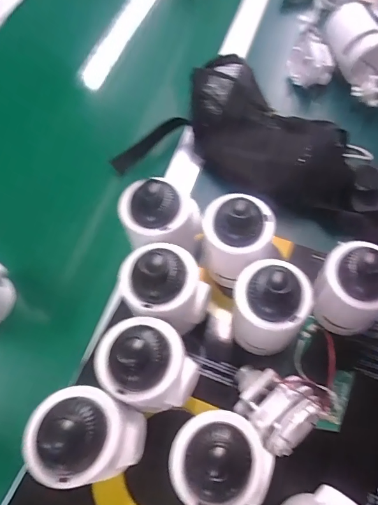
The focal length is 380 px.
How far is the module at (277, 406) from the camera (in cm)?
39.2
